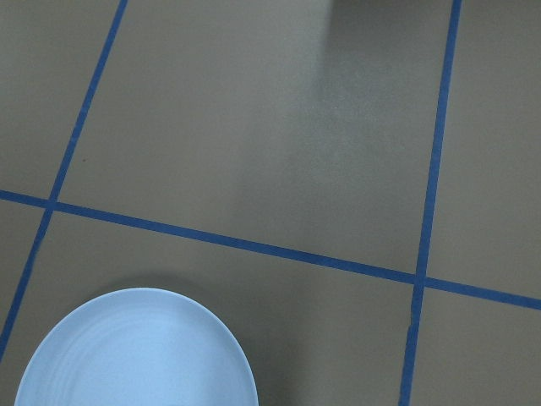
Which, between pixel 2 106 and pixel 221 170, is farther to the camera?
pixel 2 106

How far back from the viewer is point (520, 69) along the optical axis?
43.9 centimetres

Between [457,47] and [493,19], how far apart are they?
5.8cm

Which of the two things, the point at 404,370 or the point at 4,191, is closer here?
the point at 404,370

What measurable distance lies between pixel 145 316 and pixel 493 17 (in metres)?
0.513

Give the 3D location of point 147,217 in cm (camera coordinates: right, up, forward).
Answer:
(-13.5, -1.7, 42.5)

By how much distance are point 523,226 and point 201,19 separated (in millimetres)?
432

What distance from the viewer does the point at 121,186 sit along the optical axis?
43.4 cm

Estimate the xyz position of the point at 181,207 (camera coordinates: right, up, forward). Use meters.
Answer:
(-0.098, -0.006, 0.425)

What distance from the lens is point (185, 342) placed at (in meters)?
0.388

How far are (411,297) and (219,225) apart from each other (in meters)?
0.209

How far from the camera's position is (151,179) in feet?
1.424

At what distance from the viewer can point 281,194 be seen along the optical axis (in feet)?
1.383

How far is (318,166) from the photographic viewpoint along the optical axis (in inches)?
16.77

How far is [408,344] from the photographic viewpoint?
37.9 centimetres

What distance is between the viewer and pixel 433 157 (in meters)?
0.421

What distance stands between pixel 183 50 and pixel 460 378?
0.462m

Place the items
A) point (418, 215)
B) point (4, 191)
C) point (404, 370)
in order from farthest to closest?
point (4, 191)
point (418, 215)
point (404, 370)

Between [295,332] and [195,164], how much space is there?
20.8 centimetres

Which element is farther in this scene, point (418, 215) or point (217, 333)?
point (418, 215)

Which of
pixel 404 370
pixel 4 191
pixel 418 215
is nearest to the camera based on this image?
pixel 404 370

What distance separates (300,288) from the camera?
397 millimetres

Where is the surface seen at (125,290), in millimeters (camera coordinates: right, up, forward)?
(-143, -87, 382)
